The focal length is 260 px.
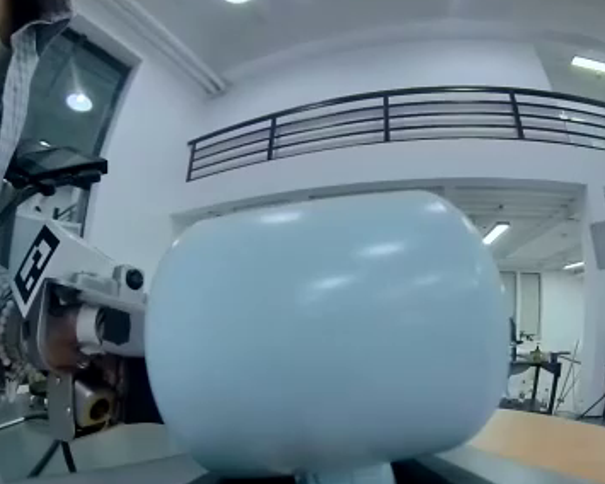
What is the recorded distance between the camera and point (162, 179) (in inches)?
128.74

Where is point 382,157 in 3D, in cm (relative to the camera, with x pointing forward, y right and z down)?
(234.4, 70.8, -79.8)

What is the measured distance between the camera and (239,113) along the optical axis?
137.35 inches

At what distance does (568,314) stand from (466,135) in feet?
15.57

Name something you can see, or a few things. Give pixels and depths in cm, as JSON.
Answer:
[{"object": "fan", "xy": [324, 331], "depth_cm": 5.2}]

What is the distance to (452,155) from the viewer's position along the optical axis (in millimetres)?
2080

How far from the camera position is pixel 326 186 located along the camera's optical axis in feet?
8.30

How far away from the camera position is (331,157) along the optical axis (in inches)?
100.88

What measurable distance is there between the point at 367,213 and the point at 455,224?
2.4 centimetres

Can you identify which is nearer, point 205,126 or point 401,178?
point 401,178

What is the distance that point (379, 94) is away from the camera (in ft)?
8.51

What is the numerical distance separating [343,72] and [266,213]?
3571mm

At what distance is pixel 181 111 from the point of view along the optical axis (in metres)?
3.48

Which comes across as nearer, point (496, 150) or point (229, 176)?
point (496, 150)

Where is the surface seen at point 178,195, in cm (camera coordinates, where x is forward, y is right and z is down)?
(343.9, -163.4, -65.8)

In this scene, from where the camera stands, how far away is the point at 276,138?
3.06m

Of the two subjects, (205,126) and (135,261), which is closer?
(135,261)

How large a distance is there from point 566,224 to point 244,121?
14.712 feet
